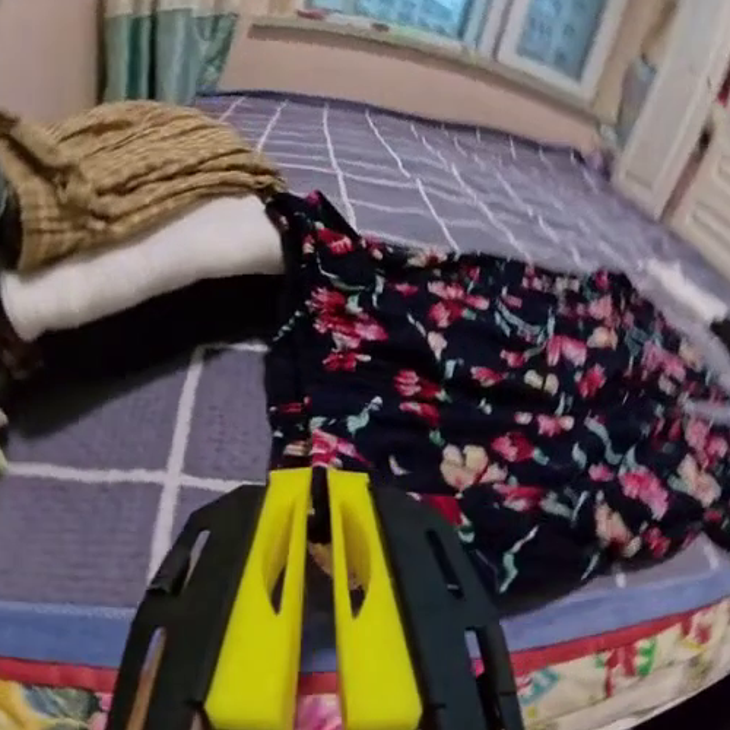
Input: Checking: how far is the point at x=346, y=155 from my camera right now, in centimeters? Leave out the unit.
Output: 101.1
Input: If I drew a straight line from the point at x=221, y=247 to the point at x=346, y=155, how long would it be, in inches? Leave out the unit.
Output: 32.8
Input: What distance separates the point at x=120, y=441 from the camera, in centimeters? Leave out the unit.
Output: 26.6
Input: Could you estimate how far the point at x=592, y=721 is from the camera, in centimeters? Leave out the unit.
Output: 21.2
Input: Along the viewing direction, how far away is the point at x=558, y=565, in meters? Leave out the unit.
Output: 0.260
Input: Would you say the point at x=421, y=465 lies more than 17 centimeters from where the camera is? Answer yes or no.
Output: yes
